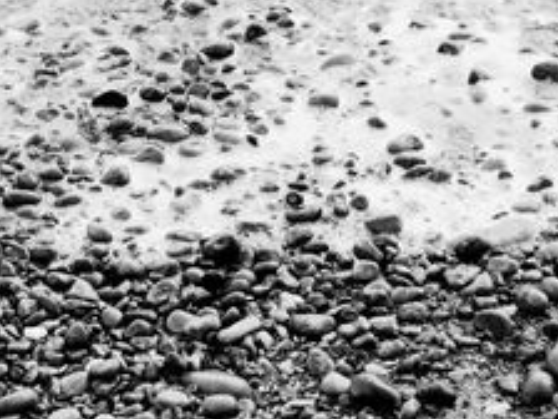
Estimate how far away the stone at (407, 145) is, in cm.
673.0
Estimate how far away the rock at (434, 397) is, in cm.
530.9
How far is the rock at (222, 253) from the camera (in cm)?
603.1
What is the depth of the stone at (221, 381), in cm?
537.5
